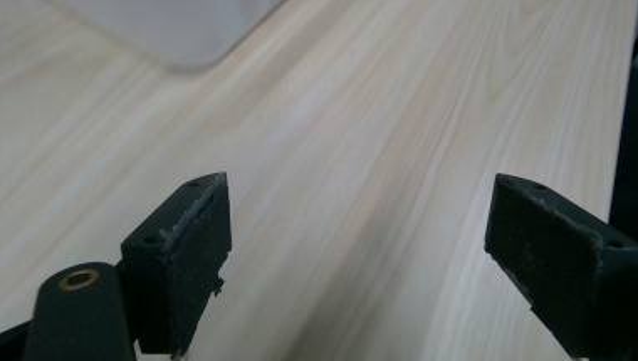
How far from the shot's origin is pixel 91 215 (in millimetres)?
138

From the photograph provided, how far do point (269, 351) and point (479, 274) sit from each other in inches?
3.40

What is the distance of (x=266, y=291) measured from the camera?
0.133 m

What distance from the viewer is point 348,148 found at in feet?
0.541

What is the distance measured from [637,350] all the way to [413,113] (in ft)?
0.431

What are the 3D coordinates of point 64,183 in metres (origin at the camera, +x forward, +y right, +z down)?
(0.142, -0.099, 0.001)

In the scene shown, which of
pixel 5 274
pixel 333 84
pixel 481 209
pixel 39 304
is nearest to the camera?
pixel 39 304

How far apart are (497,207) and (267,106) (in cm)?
11.3

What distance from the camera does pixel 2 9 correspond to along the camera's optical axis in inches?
6.93

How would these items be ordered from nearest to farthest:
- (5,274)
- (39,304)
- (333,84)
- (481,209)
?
(39,304), (5,274), (481,209), (333,84)

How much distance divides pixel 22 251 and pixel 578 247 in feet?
0.545

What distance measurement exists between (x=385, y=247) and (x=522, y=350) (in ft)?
0.204

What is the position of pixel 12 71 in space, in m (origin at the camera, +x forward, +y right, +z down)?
(0.161, -0.136, -0.048)

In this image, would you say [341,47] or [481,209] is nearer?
[481,209]

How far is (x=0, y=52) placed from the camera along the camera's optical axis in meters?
0.165

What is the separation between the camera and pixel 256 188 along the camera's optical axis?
0.151 meters

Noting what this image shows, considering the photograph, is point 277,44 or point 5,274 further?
point 277,44

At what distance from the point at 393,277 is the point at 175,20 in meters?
0.130

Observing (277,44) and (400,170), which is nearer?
(400,170)

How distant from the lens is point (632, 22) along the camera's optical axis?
0.238 m

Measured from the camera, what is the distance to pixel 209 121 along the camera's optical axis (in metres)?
0.162

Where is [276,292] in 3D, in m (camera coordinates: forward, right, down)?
(0.133, -0.015, 0.041)

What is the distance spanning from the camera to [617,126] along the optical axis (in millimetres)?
192
